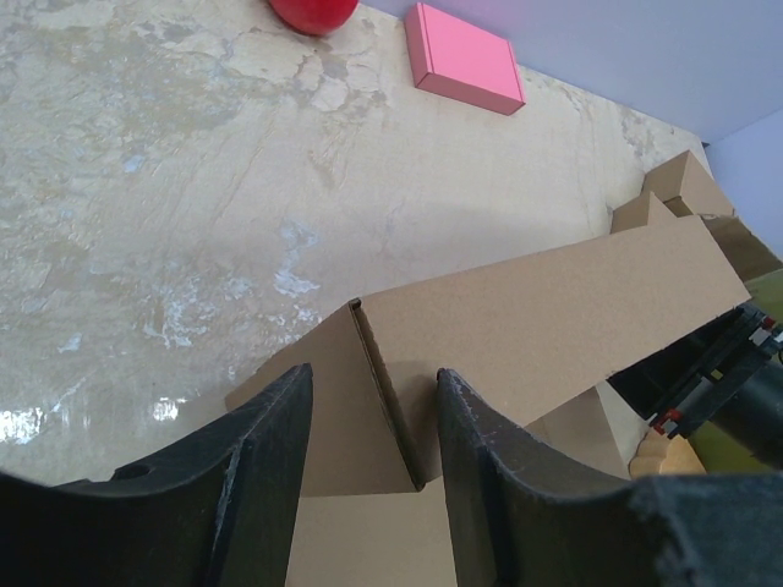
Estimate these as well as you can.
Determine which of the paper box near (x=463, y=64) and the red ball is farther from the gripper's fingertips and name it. The paper box
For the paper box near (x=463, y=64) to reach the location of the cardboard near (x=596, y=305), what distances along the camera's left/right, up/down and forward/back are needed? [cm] Right: 2.2 cm, down: 23.3 cm, back: 26.3 cm
